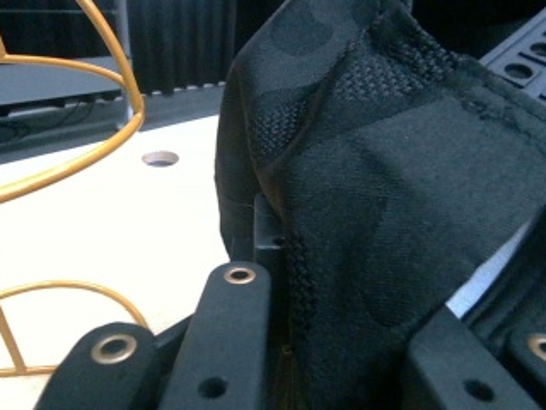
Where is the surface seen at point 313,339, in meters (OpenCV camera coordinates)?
(0.007, 0.025, 0.068)

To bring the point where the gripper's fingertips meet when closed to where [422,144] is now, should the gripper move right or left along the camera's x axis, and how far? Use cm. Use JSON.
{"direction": "right", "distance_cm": 2.0}

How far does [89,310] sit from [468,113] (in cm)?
29.5

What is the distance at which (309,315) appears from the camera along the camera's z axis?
0.226 ft

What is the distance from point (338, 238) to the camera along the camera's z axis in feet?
0.223

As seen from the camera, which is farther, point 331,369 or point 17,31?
point 17,31

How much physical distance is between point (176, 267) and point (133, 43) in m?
2.166

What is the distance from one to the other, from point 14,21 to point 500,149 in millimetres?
2126

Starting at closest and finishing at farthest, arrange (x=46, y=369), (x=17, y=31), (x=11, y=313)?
1. (x=46, y=369)
2. (x=11, y=313)
3. (x=17, y=31)

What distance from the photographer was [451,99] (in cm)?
6.6

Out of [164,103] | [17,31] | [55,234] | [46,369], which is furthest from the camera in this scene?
[164,103]

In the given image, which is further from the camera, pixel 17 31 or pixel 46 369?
pixel 17 31

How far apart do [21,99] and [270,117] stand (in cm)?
177.0

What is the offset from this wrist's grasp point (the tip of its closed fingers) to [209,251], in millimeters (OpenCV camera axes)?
(-67, 37, 240)

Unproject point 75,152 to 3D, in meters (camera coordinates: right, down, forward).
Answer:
(-0.258, -0.068, 0.473)

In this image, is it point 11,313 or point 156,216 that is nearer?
point 11,313

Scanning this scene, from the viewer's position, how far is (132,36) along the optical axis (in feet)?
6.867

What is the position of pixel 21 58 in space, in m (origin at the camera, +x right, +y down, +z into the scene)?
(-0.136, -0.079, 0.193)

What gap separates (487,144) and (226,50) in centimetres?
277.3

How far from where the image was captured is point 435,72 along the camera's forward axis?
0.220 ft

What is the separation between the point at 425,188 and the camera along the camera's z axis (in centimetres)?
6.2

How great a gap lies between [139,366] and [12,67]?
1.749 m

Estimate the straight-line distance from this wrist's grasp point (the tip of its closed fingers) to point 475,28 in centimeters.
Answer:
9.6

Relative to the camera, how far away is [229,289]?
7.2cm

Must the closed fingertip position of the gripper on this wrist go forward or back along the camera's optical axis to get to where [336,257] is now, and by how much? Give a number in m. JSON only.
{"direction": "back", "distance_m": 0.046}

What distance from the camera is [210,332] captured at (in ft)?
0.199

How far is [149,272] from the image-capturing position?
32.2 cm
